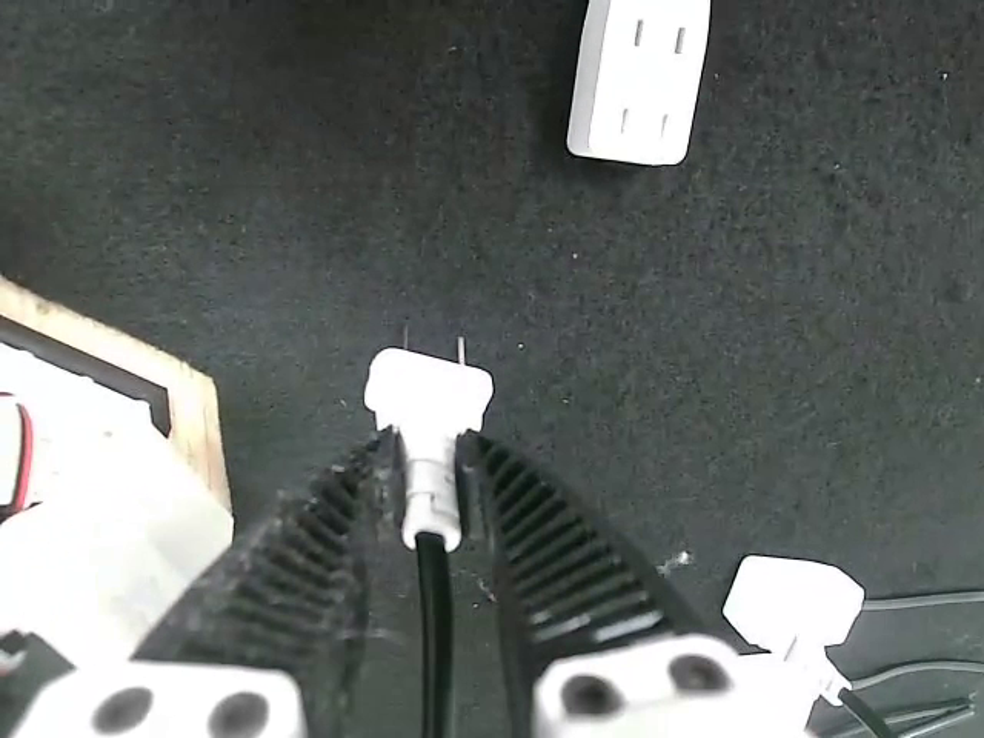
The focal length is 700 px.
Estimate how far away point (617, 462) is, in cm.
24.7
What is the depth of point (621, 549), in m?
0.098
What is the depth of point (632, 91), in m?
0.184
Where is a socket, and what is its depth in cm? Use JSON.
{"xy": [638, 76], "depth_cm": 18.3}
